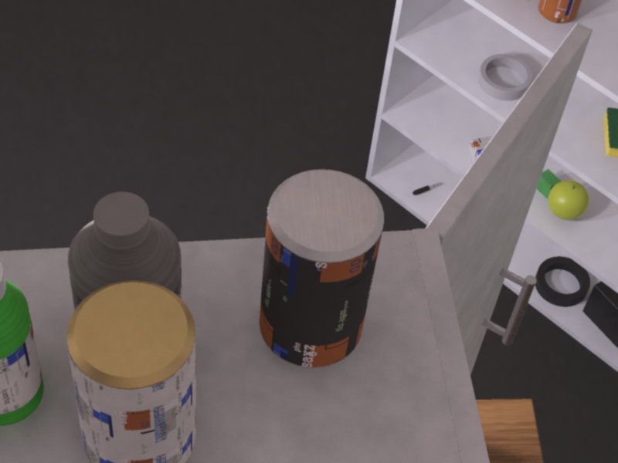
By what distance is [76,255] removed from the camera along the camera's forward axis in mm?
686

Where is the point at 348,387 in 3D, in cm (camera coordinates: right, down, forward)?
(2.5, 9.7, 76.1)

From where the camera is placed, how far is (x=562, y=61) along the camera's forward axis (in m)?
0.95

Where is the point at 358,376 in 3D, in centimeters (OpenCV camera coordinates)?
(3.1, 9.1, 76.7)

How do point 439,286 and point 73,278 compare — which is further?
point 439,286

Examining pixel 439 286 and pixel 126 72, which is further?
pixel 126 72

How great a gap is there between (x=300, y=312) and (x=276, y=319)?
2.6 cm

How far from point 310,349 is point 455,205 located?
17.4cm

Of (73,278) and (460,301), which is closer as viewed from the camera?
(73,278)

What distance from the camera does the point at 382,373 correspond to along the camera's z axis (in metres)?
0.77

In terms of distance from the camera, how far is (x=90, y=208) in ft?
8.22

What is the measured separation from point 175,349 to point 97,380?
4.2 centimetres

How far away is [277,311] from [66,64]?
83.56 inches

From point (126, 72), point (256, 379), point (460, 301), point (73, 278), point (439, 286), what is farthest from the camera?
point (126, 72)

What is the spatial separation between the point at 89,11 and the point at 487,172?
2127 millimetres

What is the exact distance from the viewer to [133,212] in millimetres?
666

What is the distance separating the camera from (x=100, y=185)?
100.15 inches

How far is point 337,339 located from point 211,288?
0.337ft

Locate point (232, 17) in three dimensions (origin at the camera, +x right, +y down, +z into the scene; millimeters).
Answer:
(-180, -502, 2872)

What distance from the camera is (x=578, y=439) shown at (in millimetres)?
2269

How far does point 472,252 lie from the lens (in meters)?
0.98

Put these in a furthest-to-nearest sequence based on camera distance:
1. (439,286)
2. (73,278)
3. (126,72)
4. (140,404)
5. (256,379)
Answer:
(126,72) → (439,286) → (256,379) → (73,278) → (140,404)

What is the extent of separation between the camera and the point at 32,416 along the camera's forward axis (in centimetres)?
73.4
